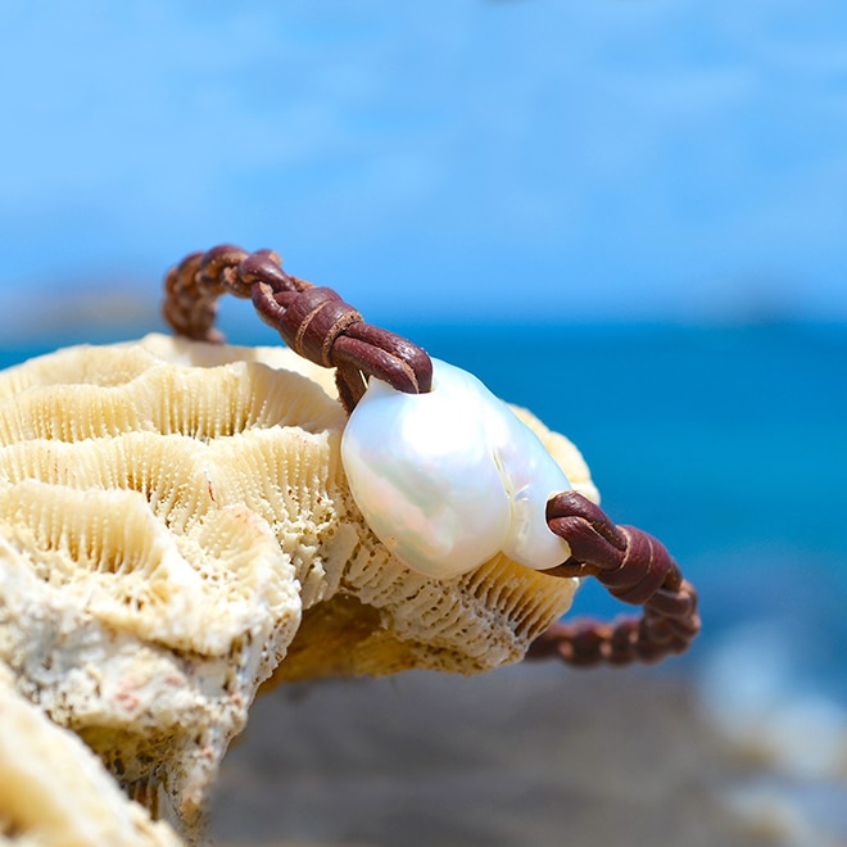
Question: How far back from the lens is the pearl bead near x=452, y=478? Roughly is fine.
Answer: 0.12 m

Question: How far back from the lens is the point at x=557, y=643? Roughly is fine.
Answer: 0.16 m

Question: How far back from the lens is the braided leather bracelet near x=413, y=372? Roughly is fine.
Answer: 0.12 m

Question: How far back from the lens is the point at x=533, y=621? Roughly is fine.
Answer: 0.14 m

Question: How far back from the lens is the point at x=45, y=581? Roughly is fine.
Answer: 0.11 m

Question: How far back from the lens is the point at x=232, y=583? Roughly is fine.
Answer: 0.11 m

